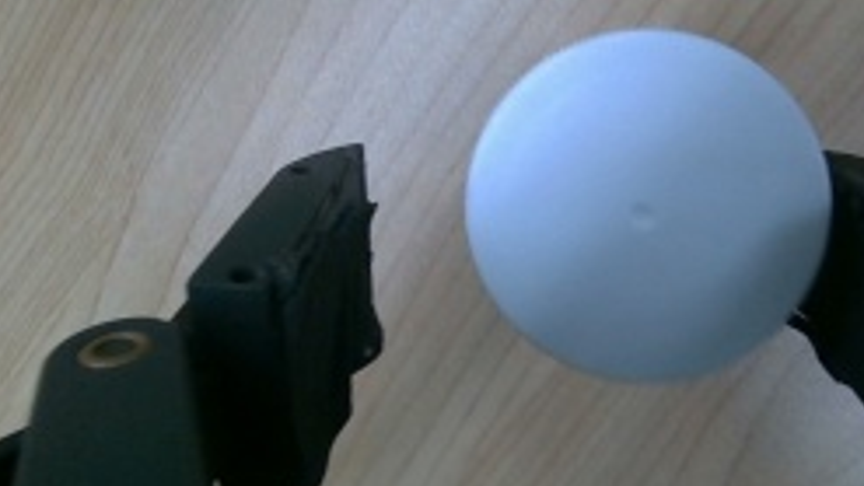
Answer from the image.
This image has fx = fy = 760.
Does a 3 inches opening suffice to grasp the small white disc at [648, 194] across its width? Yes.
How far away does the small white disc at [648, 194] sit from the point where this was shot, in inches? 3.3 inches.
